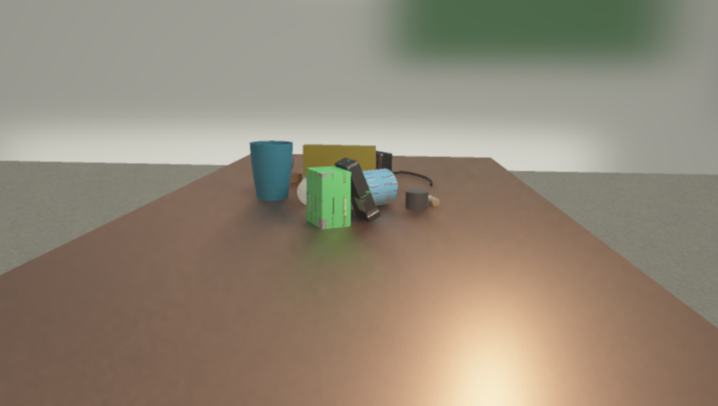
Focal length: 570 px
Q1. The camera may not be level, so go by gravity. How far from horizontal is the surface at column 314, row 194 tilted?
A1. about 90°

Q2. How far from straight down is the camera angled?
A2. about 78°

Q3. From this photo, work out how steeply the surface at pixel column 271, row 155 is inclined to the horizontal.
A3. about 86°

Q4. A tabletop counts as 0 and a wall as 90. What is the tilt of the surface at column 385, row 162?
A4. about 90°

